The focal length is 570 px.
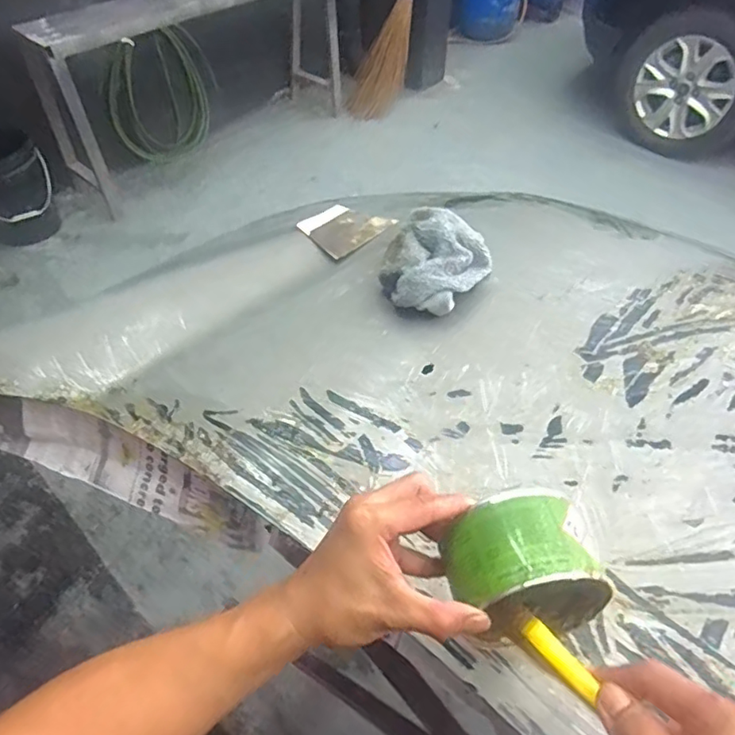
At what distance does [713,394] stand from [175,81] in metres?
2.65

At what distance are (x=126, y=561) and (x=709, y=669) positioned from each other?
1.38 meters

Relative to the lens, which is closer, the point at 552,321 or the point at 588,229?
the point at 552,321

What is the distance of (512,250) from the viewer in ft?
2.56

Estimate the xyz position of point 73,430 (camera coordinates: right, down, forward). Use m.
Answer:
(-0.341, 0.073, 0.659)

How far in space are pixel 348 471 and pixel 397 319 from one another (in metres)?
0.22

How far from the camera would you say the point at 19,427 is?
0.67 metres

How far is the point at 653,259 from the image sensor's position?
77.5cm

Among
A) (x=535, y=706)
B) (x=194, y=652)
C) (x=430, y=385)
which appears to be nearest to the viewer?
(x=194, y=652)

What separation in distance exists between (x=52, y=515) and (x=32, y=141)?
136.8cm

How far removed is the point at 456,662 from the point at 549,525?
16.3cm

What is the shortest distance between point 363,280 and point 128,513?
1.15 meters

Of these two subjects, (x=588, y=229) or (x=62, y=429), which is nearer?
(x=62, y=429)

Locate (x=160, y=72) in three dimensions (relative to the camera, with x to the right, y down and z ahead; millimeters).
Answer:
(-912, -1301, 2506)

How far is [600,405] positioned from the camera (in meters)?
0.60

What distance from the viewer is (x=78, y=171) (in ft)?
7.38

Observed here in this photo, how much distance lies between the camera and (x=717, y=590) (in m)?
0.47

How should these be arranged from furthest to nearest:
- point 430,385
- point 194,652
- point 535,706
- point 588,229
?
1. point 588,229
2. point 430,385
3. point 535,706
4. point 194,652

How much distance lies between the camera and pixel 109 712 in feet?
1.08

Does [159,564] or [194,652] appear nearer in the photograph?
[194,652]

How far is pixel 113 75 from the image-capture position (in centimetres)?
239.6

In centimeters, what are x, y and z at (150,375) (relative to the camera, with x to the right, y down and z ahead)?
(-25.2, 0.9, 65.8)

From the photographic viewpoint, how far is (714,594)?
1.552 ft
